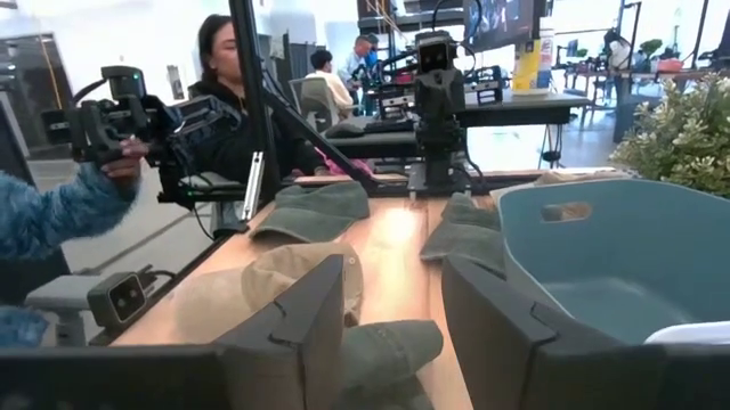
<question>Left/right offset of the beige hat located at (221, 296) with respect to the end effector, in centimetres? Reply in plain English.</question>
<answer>The TCP must translate sideways to align with the beige hat located at (221, 296), by 15.5 centimetres left.</answer>
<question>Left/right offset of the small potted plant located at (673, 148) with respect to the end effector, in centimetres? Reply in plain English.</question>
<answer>The TCP must translate sideways to align with the small potted plant located at (673, 148), by 31.8 centimetres right.</answer>
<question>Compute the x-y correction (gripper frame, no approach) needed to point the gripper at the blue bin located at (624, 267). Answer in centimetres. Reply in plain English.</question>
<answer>To center the blue bin located at (624, 267) on the tool axis, the gripper moves 26.9 centimetres right and 14.3 centimetres down.</answer>
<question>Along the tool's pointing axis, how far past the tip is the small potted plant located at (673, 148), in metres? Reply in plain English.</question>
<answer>The remaining forward travel before the fingers are even with the small potted plant located at (673, 148) is 0.290 metres.</answer>
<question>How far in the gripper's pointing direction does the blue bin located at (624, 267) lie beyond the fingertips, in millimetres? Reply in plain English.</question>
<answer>Along the tool axis, the blue bin located at (624, 267) sits beyond the tool tip by 251 millimetres.</answer>
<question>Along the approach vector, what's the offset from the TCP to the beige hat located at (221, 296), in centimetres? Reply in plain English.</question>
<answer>The beige hat located at (221, 296) lies ahead of the gripper tips, along the gripper axis, by 22.2 centimetres.</answer>
